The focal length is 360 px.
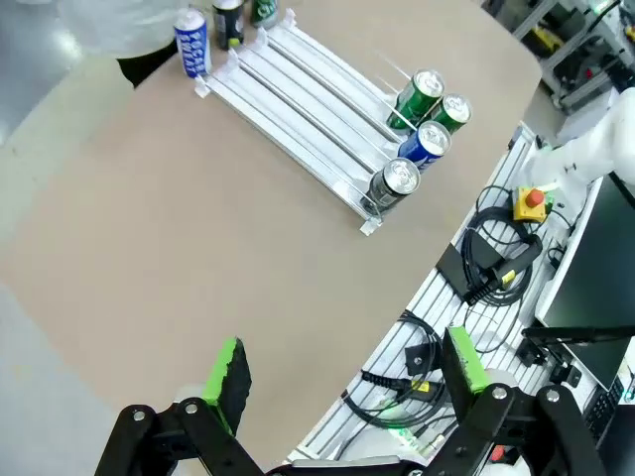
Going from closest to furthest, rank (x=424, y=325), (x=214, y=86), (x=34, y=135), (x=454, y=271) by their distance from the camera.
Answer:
1. (x=214, y=86)
2. (x=424, y=325)
3. (x=454, y=271)
4. (x=34, y=135)

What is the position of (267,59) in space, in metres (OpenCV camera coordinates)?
(-0.088, -0.327, 0.584)

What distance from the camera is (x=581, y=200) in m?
0.741

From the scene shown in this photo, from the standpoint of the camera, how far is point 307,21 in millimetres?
619

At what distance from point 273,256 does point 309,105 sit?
0.263 meters

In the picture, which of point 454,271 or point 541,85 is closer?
point 454,271

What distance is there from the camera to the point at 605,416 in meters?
0.670

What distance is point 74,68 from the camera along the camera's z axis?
138.9cm

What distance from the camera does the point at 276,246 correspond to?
1.785ft

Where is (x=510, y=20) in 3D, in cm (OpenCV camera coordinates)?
(137.6, -158.2, 194.5)

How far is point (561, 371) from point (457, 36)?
2.785 feet

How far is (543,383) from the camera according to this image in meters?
0.751

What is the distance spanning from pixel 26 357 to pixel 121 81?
1.345 m

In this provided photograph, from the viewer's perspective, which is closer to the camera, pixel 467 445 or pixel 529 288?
pixel 467 445

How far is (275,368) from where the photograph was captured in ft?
1.691

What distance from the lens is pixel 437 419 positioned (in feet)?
2.079

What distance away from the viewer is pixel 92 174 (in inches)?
19.90

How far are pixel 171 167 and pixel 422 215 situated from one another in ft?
1.388

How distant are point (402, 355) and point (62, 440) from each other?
58.73 inches

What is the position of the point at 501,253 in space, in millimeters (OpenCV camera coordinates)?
(439, 25, 779)

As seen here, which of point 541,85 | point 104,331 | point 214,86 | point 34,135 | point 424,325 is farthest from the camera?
point 541,85

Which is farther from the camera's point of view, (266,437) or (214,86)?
(214,86)

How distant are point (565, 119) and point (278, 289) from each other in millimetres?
2374
